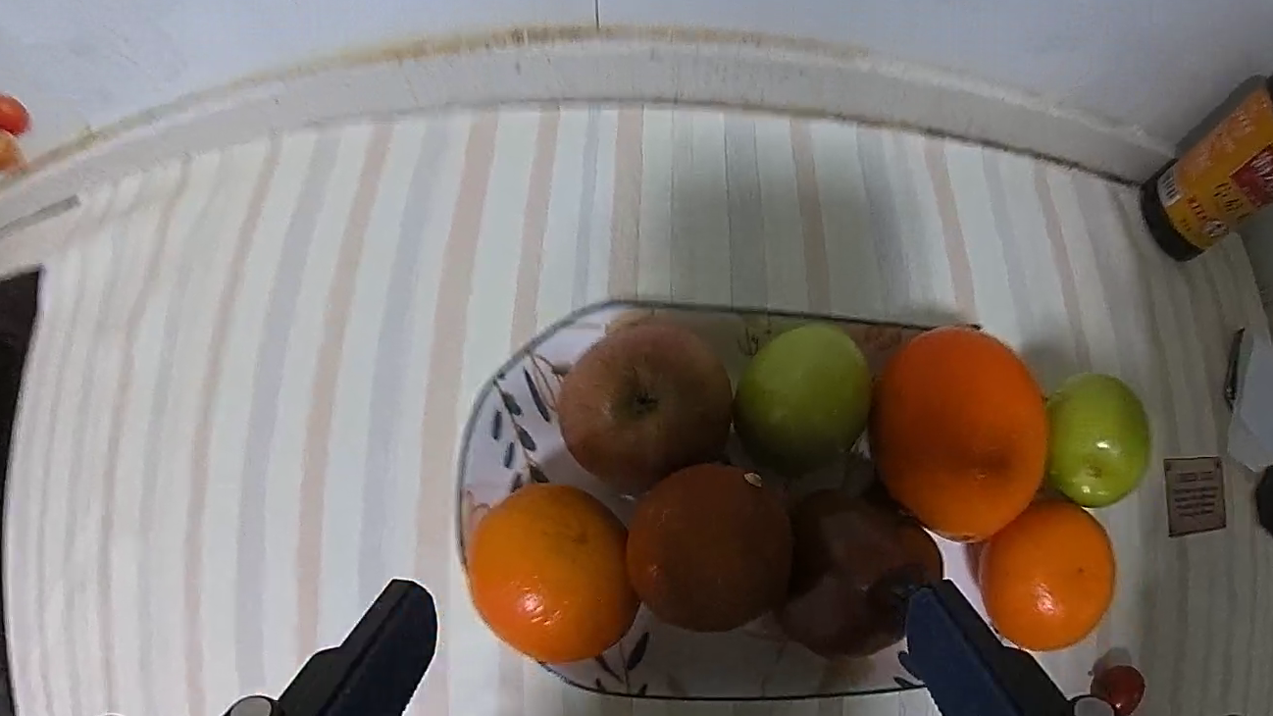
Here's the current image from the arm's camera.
When pixel columns are numbered from the right, which object has the smaller column index, the dark red fruit at <861, 576> or the red apple at <645, 404>?
the dark red fruit

Someone behind the camera is looking at the dark red fruit at <861, 576>. Which way should they turn their head to see the red apple at <645, 404>, left or right?
left

